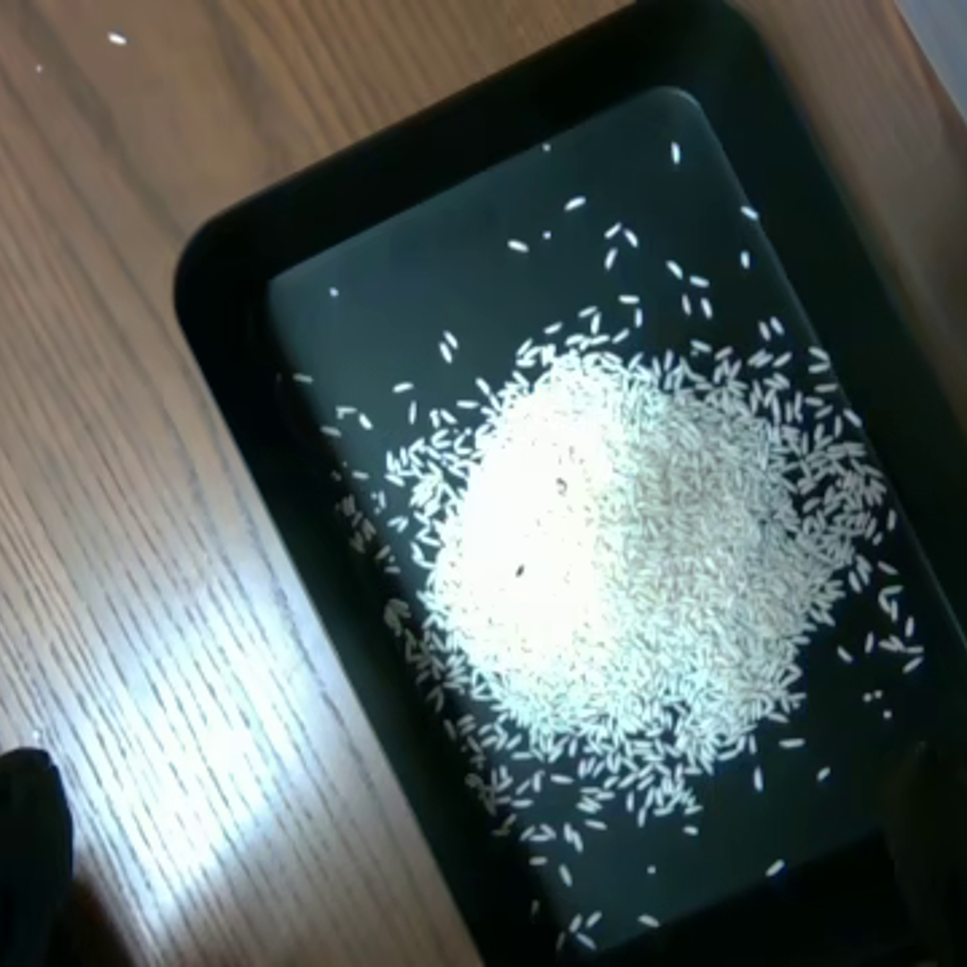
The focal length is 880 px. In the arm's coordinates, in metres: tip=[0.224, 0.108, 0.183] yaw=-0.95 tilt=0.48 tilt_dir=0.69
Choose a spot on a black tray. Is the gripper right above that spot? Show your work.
Black tray: pixel (353, 264)
Where the gripper would land: (489, 601)
Gap right in the image ≈ -0.046 m
Gap up in the image ≈ 0.110 m
Image right, in the arm's axes = (cos(yaw), sin(yaw)) = (cos(-0.95), sin(-0.95)) = (0.582, -0.813)
Image up, in the arm's axes = (-sin(yaw), cos(yaw)) = (0.813, 0.582)
Move = gap right × image right + gap up × image up = -0.046 × (0.582, -0.813) + 0.110 × (0.813, 0.582) = (0.063, 0.101) m
New position = tip + move = (0.224, 0.108) + (0.063, 0.101) = (0.287, 0.209) m
Distance to move = √(0.063² + 0.101²) = 0.119 m
Lined up (within 0.02 m)? 0.119 ≥ 0.02, so no
